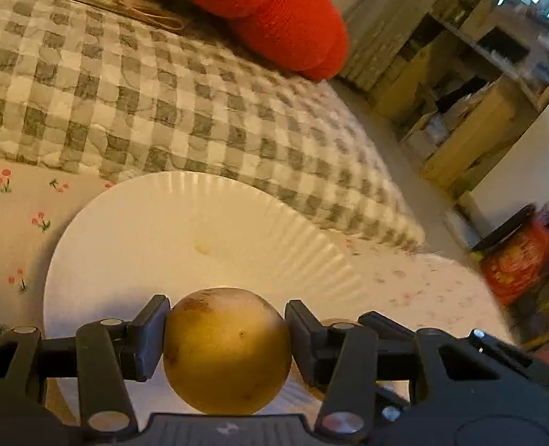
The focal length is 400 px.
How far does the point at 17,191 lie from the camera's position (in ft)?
0.689

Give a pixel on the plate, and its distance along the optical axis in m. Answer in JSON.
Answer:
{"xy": [196, 234], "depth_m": 0.248}

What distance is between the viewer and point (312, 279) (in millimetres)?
275

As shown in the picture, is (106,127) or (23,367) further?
(106,127)

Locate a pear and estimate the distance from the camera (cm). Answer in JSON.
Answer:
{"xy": [227, 351], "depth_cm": 12.4}

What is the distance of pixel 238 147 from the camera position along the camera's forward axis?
1.003ft

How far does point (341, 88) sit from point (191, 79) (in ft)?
6.729

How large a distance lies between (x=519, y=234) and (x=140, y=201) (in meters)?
1.672

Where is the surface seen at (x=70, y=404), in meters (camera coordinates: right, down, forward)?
(-0.076, 0.071, 0.127)

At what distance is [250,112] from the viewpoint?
1.050 ft

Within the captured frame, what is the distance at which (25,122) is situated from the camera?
212mm

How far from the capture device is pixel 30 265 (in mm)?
190

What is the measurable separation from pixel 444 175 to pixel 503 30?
105.4 centimetres

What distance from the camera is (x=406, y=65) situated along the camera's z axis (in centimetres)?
213.7

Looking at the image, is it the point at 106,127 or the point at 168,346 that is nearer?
the point at 168,346

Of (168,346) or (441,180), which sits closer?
(168,346)

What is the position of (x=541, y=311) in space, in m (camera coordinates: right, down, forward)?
(1.109, 0.360, 1.333)

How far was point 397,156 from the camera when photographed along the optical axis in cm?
193.5

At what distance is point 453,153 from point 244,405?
6.657ft
